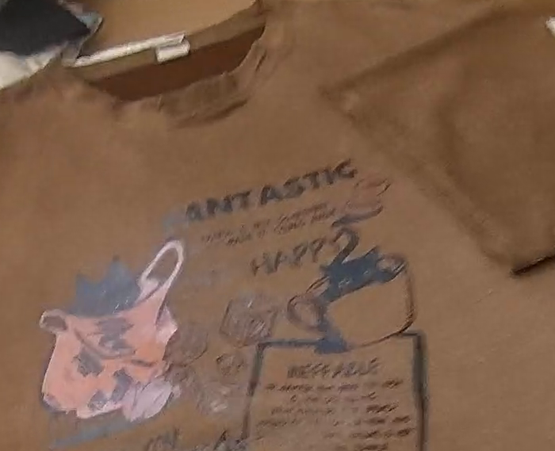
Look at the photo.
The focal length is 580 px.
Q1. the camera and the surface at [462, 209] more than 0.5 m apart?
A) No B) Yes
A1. A) No

